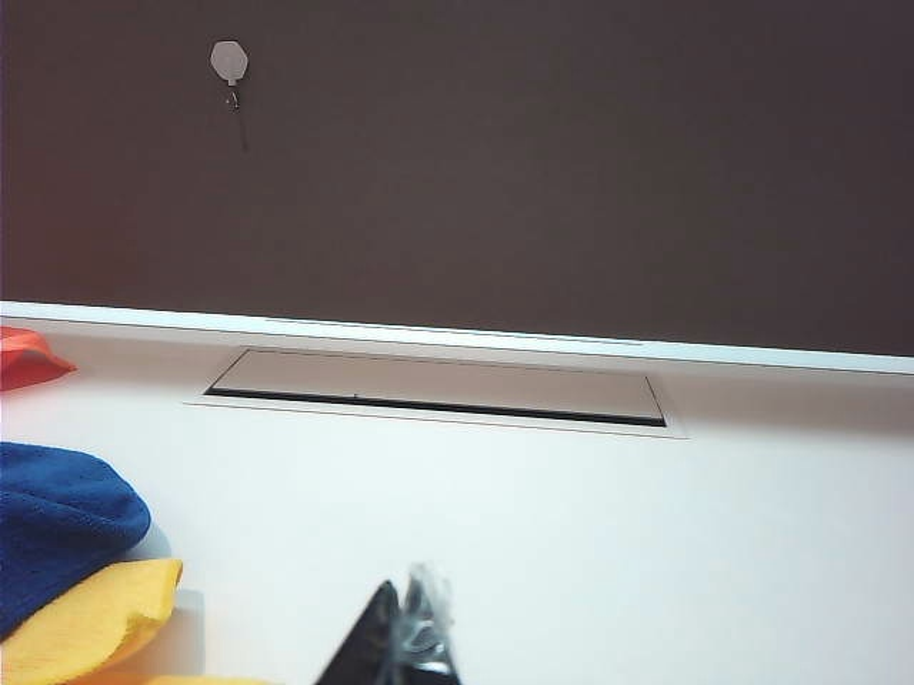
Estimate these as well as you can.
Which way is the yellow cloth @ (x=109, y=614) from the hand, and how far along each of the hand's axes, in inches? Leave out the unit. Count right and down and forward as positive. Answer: -5.6, +6.2, +4.2
